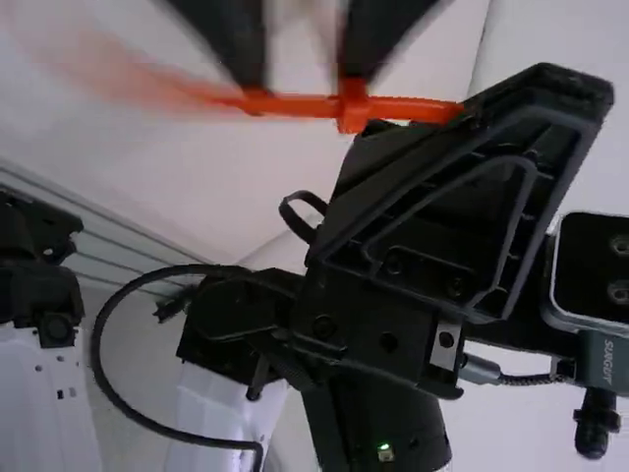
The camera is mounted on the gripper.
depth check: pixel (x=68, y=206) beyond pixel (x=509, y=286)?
yes
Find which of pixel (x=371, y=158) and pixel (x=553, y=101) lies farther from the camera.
pixel (x=371, y=158)
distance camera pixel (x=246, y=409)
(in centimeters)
roughly 22.4cm
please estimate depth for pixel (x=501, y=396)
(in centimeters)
roughly 72.9cm
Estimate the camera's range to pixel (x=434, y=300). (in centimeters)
roughly 12.4cm
